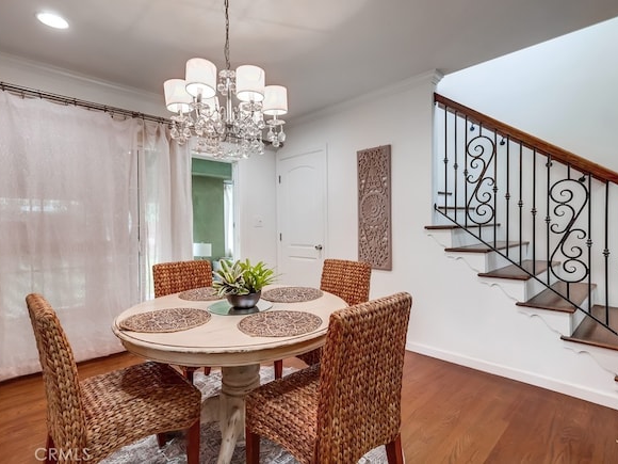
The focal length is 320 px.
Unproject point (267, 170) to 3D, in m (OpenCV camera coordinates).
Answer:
(-0.54, -0.82, 4.24)

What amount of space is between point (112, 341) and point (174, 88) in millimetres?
2294

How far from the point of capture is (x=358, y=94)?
10.5 feet

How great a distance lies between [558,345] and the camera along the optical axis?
2.22 m

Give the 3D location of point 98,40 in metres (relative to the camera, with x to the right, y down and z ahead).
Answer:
(-1.46, -1.33, 2.23)

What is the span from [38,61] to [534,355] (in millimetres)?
4383

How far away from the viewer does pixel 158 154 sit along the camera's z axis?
314 centimetres

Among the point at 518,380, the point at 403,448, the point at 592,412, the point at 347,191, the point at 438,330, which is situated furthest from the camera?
the point at 347,191

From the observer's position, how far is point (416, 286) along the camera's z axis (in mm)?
2970

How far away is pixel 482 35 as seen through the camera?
2.22 meters

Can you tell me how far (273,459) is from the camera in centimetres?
162

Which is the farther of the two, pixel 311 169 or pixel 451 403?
pixel 311 169

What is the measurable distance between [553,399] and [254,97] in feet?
8.76

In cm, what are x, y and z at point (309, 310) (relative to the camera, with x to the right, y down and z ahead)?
(0, 41, 167)

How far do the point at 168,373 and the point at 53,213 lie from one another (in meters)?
1.94

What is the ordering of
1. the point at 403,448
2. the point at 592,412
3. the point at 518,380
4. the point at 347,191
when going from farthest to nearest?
the point at 347,191
the point at 518,380
the point at 592,412
the point at 403,448

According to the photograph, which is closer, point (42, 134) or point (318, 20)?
point (318, 20)

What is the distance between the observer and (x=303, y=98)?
332cm

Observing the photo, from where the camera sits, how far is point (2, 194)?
7.81ft

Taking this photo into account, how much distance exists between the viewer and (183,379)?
4.88 ft

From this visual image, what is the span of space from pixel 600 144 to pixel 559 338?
5.59ft

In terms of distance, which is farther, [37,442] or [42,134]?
[42,134]

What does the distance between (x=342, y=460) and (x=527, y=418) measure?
1.49 m
